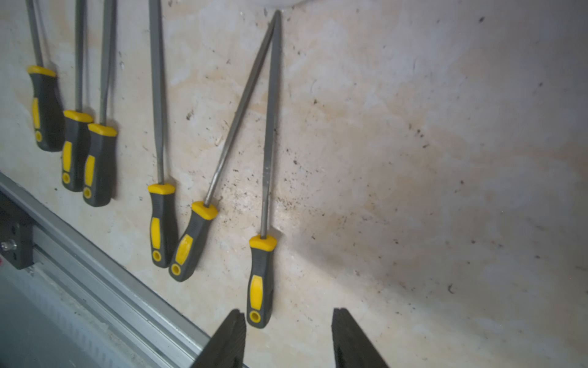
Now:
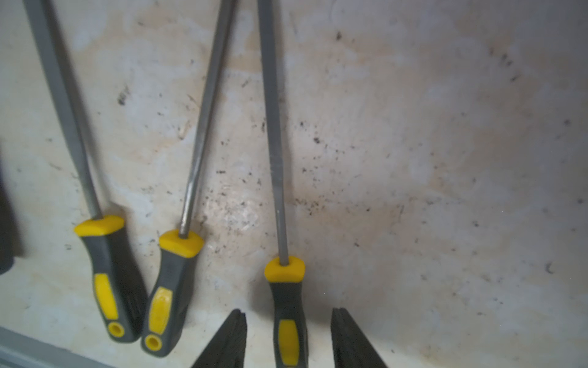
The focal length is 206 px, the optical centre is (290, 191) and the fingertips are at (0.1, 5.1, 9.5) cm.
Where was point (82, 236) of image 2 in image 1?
[150, 192]
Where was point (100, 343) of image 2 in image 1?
[144, 268]
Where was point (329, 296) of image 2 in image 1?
[291, 270]
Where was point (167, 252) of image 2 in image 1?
[195, 213]
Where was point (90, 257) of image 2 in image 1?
[152, 206]
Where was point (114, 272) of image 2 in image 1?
[163, 218]
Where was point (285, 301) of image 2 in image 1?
[259, 263]
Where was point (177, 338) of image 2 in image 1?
[190, 274]
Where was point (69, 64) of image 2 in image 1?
[165, 92]
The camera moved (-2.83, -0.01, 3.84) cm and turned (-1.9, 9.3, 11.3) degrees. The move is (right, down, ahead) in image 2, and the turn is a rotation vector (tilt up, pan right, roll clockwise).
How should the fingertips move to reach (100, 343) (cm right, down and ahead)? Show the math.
Same point in image 1: (144, 268)
Lens distortion: small
Without the rotation = (144, 268) rotated by (1.9, -9.3, -11.3) degrees = (111, 304)
Parallax in y = 304 - 343 = -39 px
Pixels from centre = 304 - 191 = 113 px
Depth = (focal length * move down - pixels from centre * move ahead) / parallax = (206 * (-0.01) - 113 * 3.84) / (-39) = (-2.06 - 433.92) / (-39) = -435.98 / (-39) = 11.2 cm
Right of the camera ≈ -10.4 cm
Down from the camera ≈ 7.7 cm
Offset = (right, down, depth) - fingertips = (-10.4, 7.7, 11.2) - (0.1, 5.1, 9.5) = (-10.5, 2.6, 1.7) cm
Between the fingers? no
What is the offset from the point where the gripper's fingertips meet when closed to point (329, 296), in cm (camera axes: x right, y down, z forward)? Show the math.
Same point in image 1: (291, 270)
Lens distortion: small
Without the rotation = (291, 270) rotated by (1.9, -9.3, -11.3) degrees = (273, 264)
Parallax in x = 273 - 329 = -56 px
Pixels from centre = 273 - 290 = -17 px
Depth = (focal length * move right - pixels from centre * move ahead) / parallax = (206 * (-2.83) - (-17) * 3.84) / (-56) = (-582.98 - (-65.28)) / (-56) = -517.7 / (-56) = 9.2 cm
Right of the camera ≈ 1.8 cm
Down from the camera ≈ 4.4 cm
Offset = (right, down, depth) - fingertips = (1.8, 4.4, 9.2) - (0.1, 5.1, 9.5) = (1.7, -0.7, -0.3) cm
Between the fingers? yes
